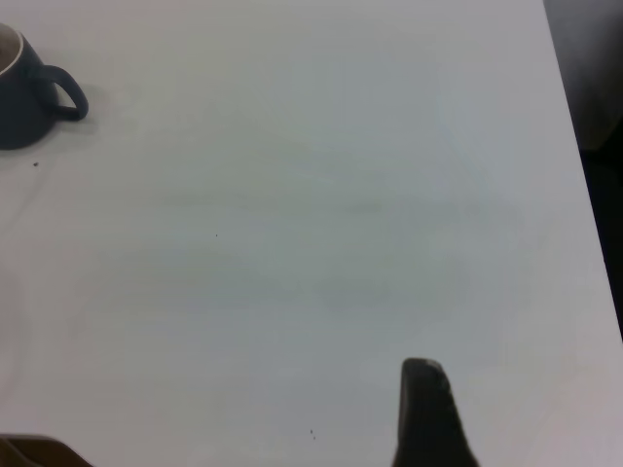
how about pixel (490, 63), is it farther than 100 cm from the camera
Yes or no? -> no
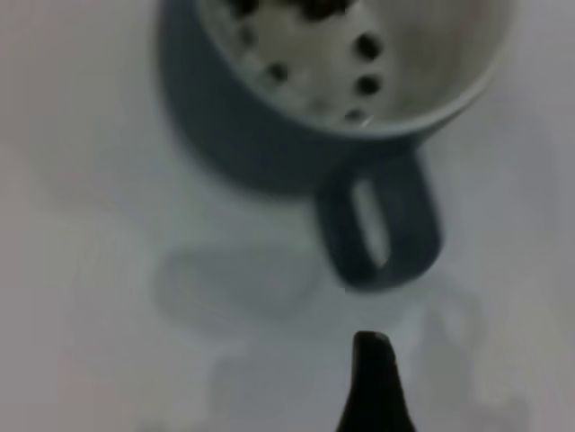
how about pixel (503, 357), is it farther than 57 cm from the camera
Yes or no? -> no
